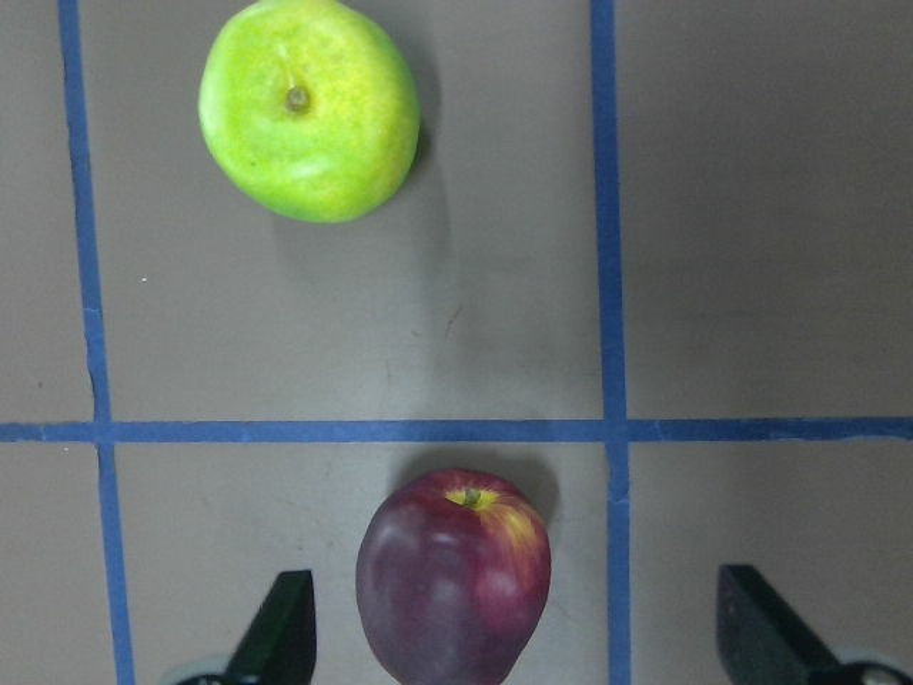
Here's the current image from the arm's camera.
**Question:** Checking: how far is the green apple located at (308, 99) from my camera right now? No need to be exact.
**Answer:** It's about 23 centimetres away.

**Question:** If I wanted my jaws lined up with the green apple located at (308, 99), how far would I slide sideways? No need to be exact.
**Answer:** For the green apple located at (308, 99): 6 centimetres to the left.

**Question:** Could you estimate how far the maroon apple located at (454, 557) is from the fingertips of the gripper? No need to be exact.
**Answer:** Around 8 centimetres, I'd say.

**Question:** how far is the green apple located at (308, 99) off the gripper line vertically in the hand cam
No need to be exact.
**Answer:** Jog 13 centimetres up.

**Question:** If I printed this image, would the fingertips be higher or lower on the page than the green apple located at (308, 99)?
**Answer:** The fingertips are lower in the image.

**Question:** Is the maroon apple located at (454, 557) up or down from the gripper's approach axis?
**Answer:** For pointing at the maroon apple located at (454, 557), the required vertical shift in the gripper frame is down.

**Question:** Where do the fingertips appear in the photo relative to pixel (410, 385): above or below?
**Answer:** The fingertips appear below pixel (410, 385) in the photo.

